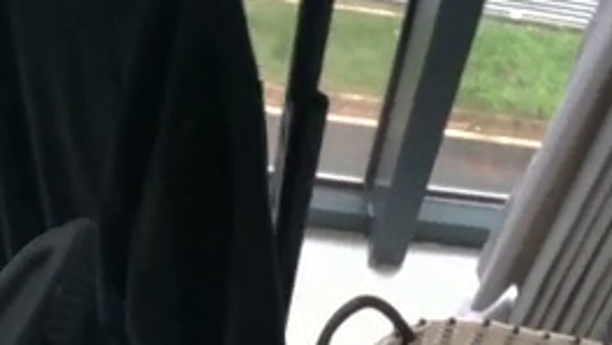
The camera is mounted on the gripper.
dist the surface at <606, 297> to the surface at <355, 258> (centimetres) = 67
the surface at <532, 128> / the surface at <436, 267> distance (centimetres) = 33
the surface at <337, 248> z-depth (centimetres) = 151
camera depth of the surface at <532, 128> (centimetres) = 149
distance from the surface at <337, 248> to the surface at <478, 202> (centimetres) = 32
